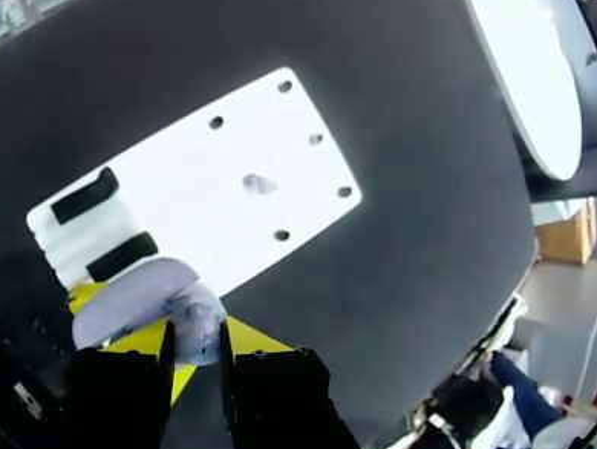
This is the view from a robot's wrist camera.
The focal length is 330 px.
Input: Find the distance between the spot at (117, 63) and the camera. [millimetres]
Output: Approximately 242 millimeters.
Input: I'd like to know which is nearer the camera: the spot at (366, 48) or the spot at (6, 249).
Output: The spot at (6, 249).
Input: Please report the distance between the lens and the spot at (22, 88). [millimetres]
Output: Approximately 204 millimeters.
Input: How far away does the spot at (380, 282) sit from the point where this was shot, in millimetres?
Output: Approximately 361 millimeters.
Input: Could you estimate how far the spot at (415, 249) is from the camera, in millimetres?
Output: Approximately 380 millimeters.
Input: what is distance between the spot at (117, 63) and the spot at (415, 249)
[millimetres]
Output: Approximately 384 millimeters.
Input: depth from camera for the spot at (401, 37)
[millimetres]
Output: Approximately 369 millimeters.
Input: Length of the straight line joining the spot at (22, 88) and the spot at (366, 48), in millimetres?
Output: Approximately 383 millimeters.
